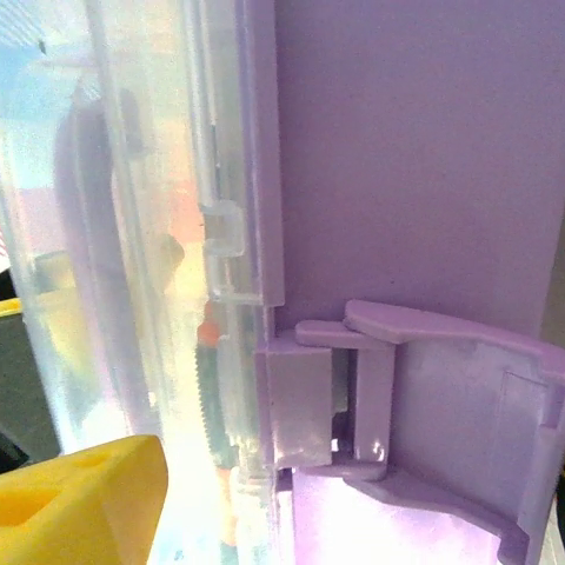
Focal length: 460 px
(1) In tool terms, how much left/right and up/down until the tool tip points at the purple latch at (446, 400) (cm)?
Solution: right by 1.6 centimeters, up by 1.7 centimeters
